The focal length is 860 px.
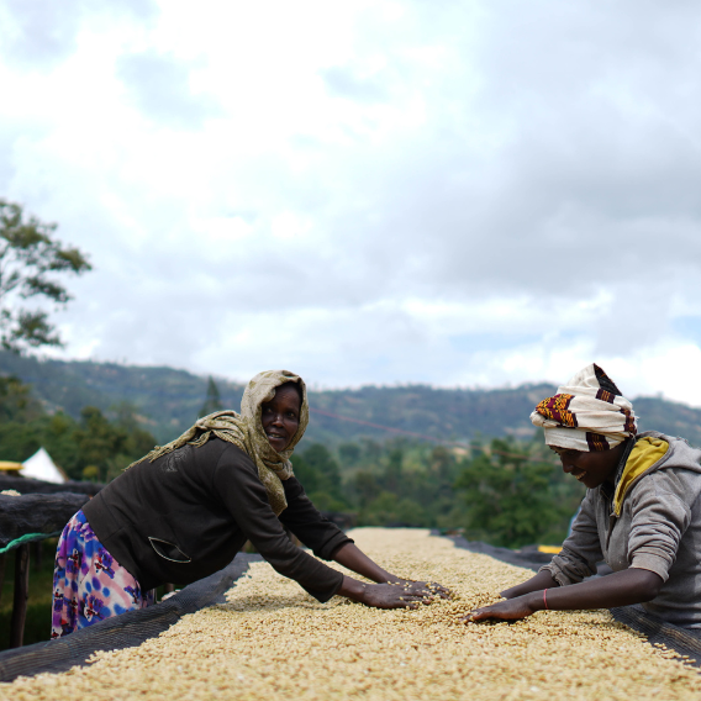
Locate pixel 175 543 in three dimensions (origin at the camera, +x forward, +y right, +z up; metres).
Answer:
(3.08, -0.61, -0.69)

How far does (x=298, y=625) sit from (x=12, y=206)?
2491 cm

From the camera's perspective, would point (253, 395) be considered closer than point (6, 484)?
Yes

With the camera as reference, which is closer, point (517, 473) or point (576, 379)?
point (576, 379)

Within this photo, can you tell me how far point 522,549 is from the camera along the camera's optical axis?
811cm

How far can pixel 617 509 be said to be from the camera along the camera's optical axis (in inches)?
105

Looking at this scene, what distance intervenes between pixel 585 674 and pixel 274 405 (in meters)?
1.49

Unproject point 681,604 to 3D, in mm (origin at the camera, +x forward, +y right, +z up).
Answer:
(2637, 1055, -810)

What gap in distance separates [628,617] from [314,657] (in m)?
1.24

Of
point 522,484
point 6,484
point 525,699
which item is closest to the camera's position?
point 525,699

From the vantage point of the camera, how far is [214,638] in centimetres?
275

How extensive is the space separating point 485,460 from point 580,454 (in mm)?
26568

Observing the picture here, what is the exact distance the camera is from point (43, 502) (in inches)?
186

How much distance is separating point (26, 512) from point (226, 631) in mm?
1943

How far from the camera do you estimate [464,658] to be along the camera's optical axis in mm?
2274

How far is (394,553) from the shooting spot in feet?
21.1

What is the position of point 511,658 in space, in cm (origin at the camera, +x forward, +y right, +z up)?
(229, 44, -84)

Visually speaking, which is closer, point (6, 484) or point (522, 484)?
point (6, 484)

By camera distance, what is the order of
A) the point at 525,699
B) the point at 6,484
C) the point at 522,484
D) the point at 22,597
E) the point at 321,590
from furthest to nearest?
the point at 522,484, the point at 6,484, the point at 22,597, the point at 321,590, the point at 525,699

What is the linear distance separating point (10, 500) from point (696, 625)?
330 centimetres

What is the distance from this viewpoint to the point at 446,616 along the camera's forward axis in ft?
9.75

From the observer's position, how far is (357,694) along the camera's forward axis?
77.4 inches

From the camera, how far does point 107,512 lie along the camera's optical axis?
124 inches
